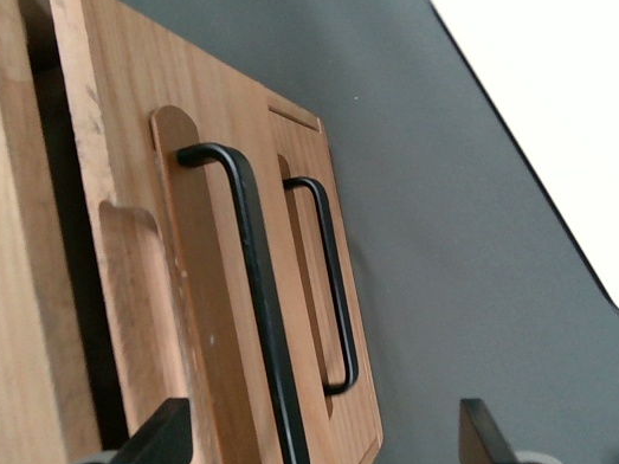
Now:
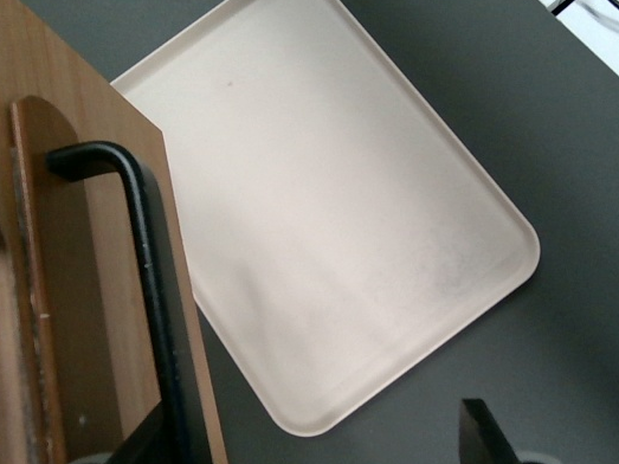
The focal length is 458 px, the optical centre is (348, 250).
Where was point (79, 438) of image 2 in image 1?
moved
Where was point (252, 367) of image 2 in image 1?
[588, 250]
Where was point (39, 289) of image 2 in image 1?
moved
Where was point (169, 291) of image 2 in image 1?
moved
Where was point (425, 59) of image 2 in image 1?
out of view
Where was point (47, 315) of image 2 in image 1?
moved
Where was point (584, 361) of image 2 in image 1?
out of view
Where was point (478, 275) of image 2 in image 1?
out of view
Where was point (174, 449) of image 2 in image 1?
on the gripper
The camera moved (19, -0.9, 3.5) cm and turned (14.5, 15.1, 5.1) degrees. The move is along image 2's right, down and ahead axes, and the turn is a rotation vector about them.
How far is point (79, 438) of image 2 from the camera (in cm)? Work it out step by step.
In image 1: it moved, so can't triangulate
Estimated depth ≈ 13.7 cm
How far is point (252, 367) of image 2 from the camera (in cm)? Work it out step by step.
In image 1: (588, 250)
Lens distortion: small
Without the rotation = (588, 250) rotated by (-14.5, -15.1, -5.1) degrees = (458, 348)
Disparity in x = 458 − 252 = 206 px
Pixels from centre = 458 − 348 = 110 px
Depth = (focal length × move right − pixels from centre × move ahead) / disparity = (458 × 19 − 110 × 3.5) / 206 = (8702 − 385) / 206 = 8317 / 206 = 40.4 cm
